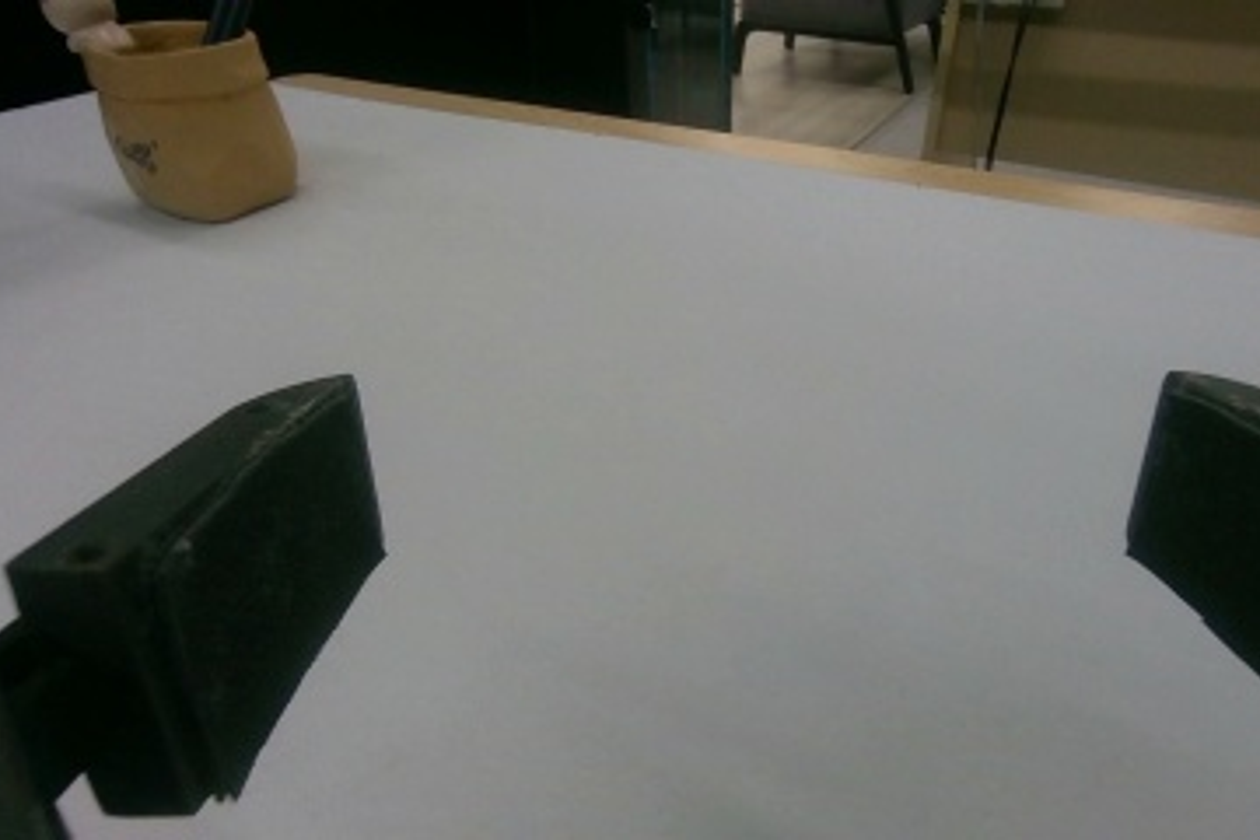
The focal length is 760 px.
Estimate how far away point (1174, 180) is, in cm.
134.1
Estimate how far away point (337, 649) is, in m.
0.176
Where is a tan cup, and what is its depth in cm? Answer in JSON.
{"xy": [190, 117], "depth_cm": 34.3}
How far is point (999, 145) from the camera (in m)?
1.447
